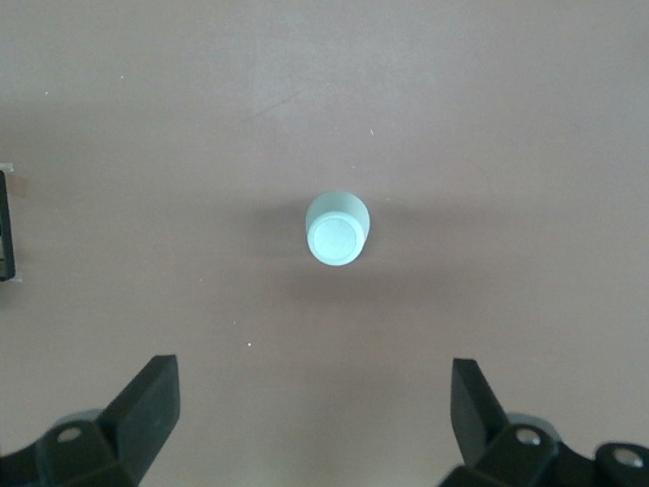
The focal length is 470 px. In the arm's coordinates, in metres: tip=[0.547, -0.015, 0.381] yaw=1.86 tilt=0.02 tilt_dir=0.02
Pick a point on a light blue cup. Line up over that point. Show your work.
Light blue cup: at (338, 216)
Spot straight below the gripper: (338, 222)
Gap right in the picture ~ 0.000 m
Gap up in the picture ~ 0.006 m
Picture right, in the arm's axes = (cos(yaw), sin(yaw)) = (cos(1.86), sin(1.86)) = (-0.285, 0.958)
Picture up, in the arm's axes = (-sin(yaw), cos(yaw)) = (-0.958, -0.285)
Move = gap right * picture right + gap up * picture up = 0.000 * (-0.285, 0.958) + 0.006 * (-0.958, -0.285) = (-0.006, -0.002) m
Target = tip + move = (0.547, -0.015) + (-0.006, -0.002) = (0.541, -0.017) m
Distance to move = sqrt((-0.006)**2 + (-0.002)**2) = 0.006 m
Lined up to begin with (within 0.02 m)? 0.006 < 0.02, so yes
